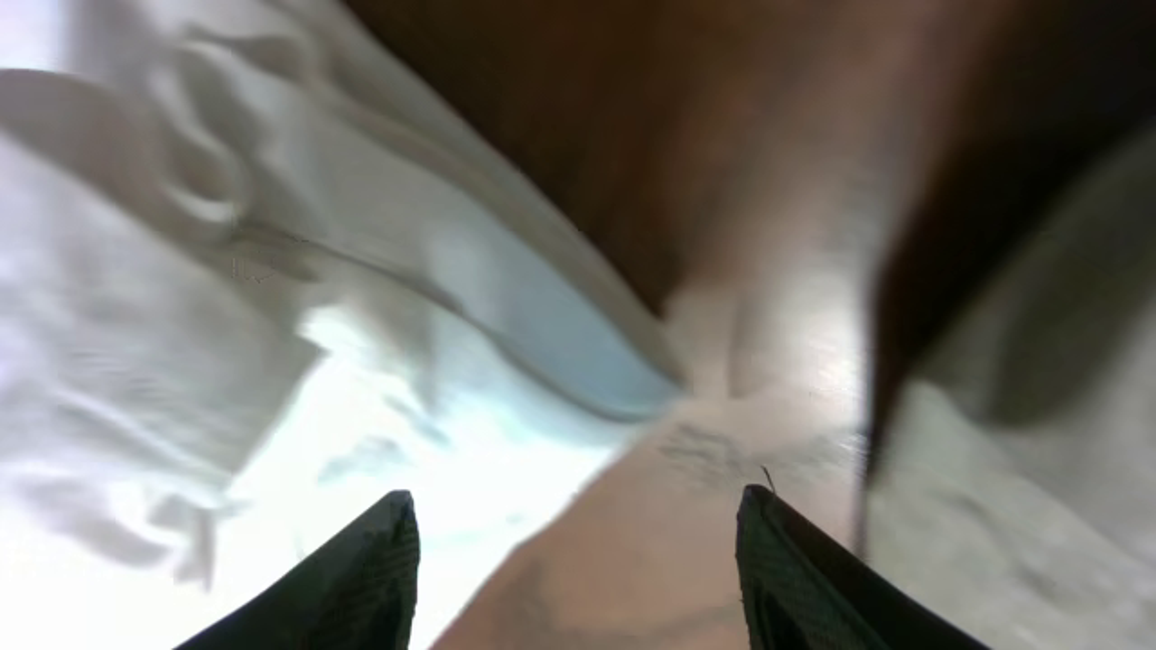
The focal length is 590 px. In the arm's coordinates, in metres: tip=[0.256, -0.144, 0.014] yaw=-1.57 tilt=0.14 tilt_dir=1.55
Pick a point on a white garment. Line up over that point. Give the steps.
White garment: pixel (318, 324)
Going straight down, the gripper lands at: (589, 452)
Gap right in the picture ≈ -0.050 m
Gap up in the picture ≈ 0.026 m
Picture right, in the arm's axes = (cos(yaw), sin(yaw)) = (cos(-1.57), sin(-1.57)) = (0.001, -1.000)
Picture up, in the arm's axes = (-sin(yaw), cos(yaw)) = (1.000, 0.001)
Move = gap right × picture right + gap up × picture up = -0.050 × (0.001, -1.000) + 0.026 × (1.000, 0.001) = (0.026, 0.050) m
Target = tip + move = (0.256, -0.144) + (0.026, 0.050) = (0.282, -0.094) m
Length of the move = √(0.026² + 0.050²) = 0.056 m
Lined up already (within 0.02 m)? 0.056 ≥ 0.02, so no
